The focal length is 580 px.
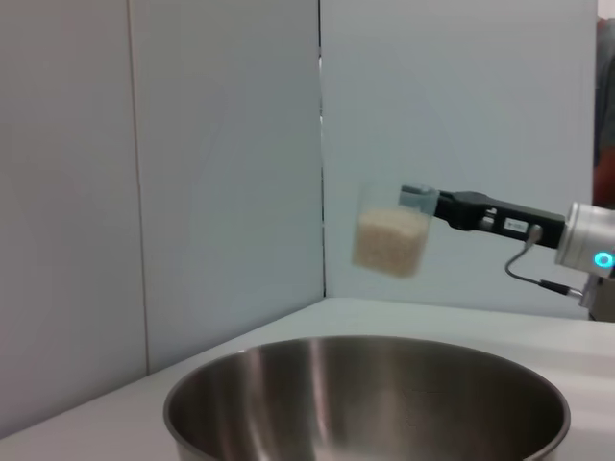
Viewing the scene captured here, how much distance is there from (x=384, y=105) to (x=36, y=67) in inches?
20.88

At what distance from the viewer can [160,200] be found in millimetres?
653

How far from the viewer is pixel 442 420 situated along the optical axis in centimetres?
37.8

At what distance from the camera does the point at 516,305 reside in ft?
2.755

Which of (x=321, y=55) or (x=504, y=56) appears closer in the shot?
(x=504, y=56)

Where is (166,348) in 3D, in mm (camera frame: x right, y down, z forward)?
(-153, 132, 670)

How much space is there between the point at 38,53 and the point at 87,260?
0.636 ft

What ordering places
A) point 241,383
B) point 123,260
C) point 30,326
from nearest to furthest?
point 241,383, point 30,326, point 123,260

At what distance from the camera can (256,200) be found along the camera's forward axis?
2.655ft

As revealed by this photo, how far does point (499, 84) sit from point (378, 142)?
194 millimetres

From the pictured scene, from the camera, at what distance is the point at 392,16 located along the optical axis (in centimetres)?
88.0

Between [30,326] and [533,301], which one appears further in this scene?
[533,301]

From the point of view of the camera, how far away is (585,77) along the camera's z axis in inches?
30.01

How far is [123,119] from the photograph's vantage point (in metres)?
0.603

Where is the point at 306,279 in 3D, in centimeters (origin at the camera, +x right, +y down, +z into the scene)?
(0.8, 7.5, 93.2)

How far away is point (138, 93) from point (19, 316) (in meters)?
0.255

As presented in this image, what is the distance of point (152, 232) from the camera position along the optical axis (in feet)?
2.115
